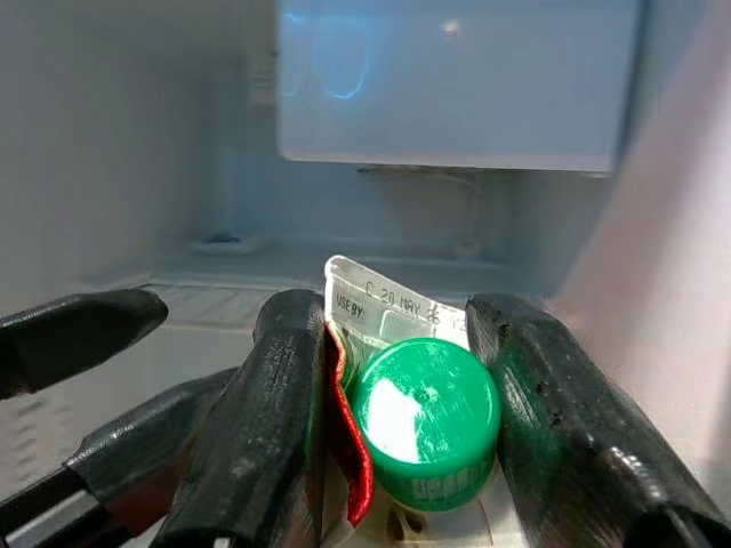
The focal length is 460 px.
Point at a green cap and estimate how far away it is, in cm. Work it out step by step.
Position in the image: (425, 396)
Edge pixels: (403, 342), (462, 504)
Size in pixels = √((462 - 403)² + (504 - 342)²) = 172 px
Actual size ≈ 2.8 cm
Depth = focal length × actual size / size in pixels = 460 × 2.8 / 172 = 7.5 cm
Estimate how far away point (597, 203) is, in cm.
25.6
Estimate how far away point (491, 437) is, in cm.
7.2
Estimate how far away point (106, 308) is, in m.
0.17
